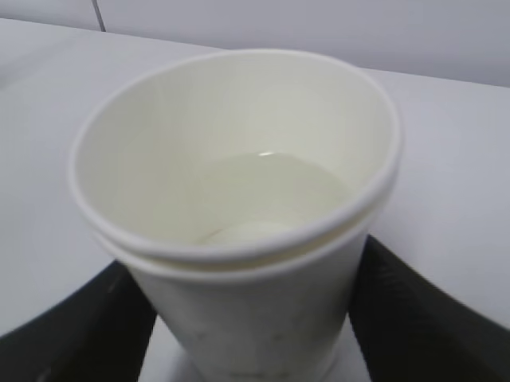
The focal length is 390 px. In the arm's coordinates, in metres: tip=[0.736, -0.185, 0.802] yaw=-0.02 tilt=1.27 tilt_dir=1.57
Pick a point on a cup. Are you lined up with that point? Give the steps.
Cup: at (234, 175)
Going straight down, the gripper lands at: (258, 317)
Gap right in the picture ≈ -0.004 m
Gap up in the picture ≈ 0.023 m
Picture right, in the arm's axes = (cos(yaw), sin(yaw)) = (cos(-0.02), sin(-0.02)) = (1.000, -0.020)
Picture up, in the arm's axes = (-sin(yaw), cos(yaw)) = (0.020, 1.000)
Move = gap right * picture right + gap up * picture up = -0.004 * (1.000, -0.020) + 0.023 * (0.020, 1.000) = (-0.004, 0.023) m
Target = tip + move = (0.736, -0.185) + (-0.004, 0.023) = (0.732, -0.162) m
Length of the move = sqrt((-0.004)^2 + 0.023^2) = 0.023 m
Lined up (within 0.02 m)? 0.023 >= 0.02, so no
